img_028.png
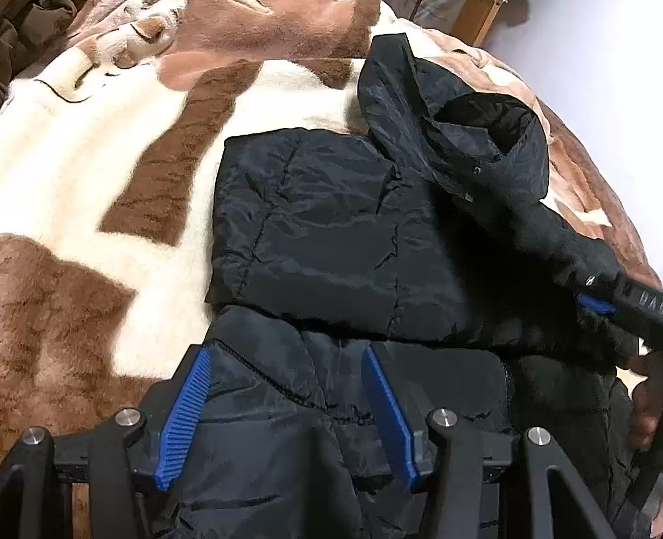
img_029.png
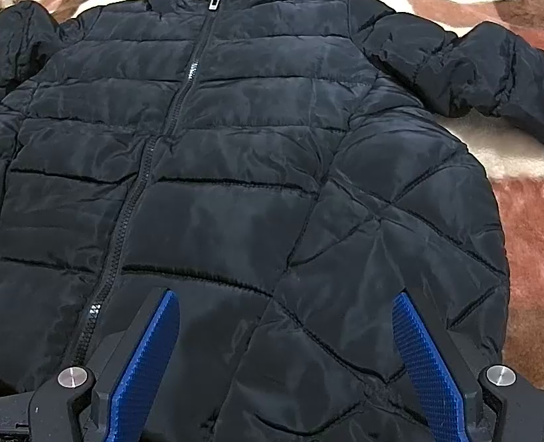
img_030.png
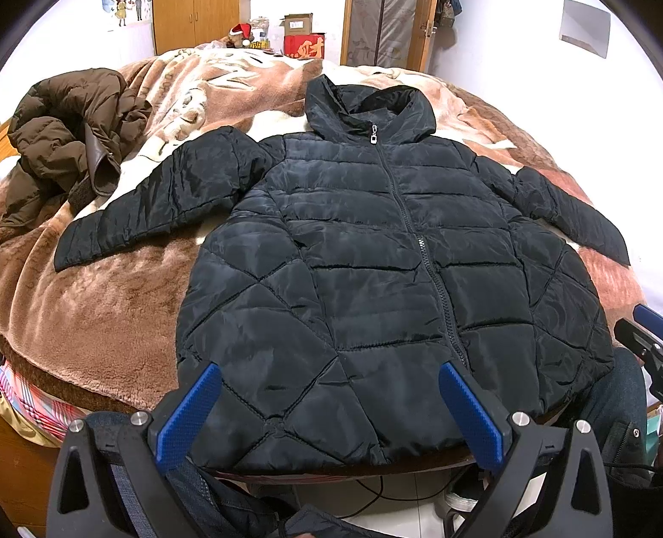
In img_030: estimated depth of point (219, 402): 150mm
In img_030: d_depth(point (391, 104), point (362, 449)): 380mm
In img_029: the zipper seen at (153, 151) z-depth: 328mm
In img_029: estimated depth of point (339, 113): 344mm
